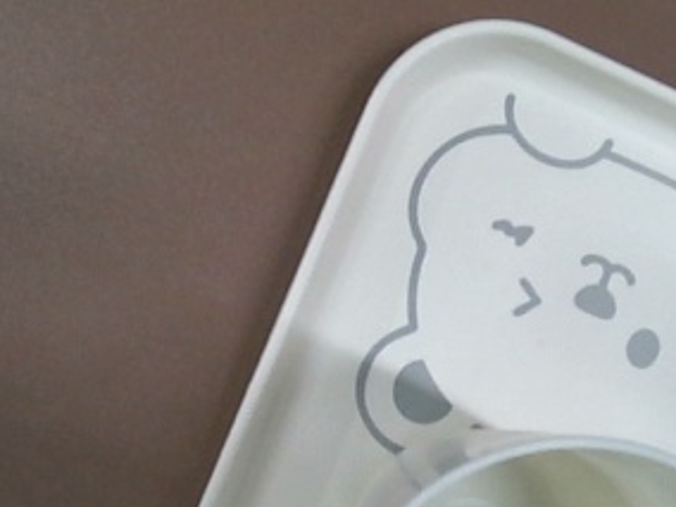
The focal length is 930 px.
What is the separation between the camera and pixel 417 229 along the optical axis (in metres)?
0.22

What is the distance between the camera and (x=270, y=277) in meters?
0.22

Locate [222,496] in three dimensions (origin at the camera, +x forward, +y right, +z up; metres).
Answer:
(0.207, -0.026, -0.055)

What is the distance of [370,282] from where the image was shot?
8.50 inches

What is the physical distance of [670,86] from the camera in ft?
0.75

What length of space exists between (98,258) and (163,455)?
0.05m

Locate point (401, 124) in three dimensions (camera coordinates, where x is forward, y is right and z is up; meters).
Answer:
(0.218, 0.015, 0.030)

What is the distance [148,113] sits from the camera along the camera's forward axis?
0.22 m

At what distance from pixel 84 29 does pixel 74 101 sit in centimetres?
1.7

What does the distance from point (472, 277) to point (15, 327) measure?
4.19 inches

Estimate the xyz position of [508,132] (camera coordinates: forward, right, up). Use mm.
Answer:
(220, 41, 29)

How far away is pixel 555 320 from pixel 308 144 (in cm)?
7.2

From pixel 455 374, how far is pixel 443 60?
0.241 feet

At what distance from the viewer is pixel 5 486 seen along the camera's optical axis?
8.34 inches

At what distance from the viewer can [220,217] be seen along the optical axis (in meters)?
0.22

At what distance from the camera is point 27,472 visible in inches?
8.36

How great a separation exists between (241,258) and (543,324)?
7.3cm

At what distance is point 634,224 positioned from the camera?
22.1 cm
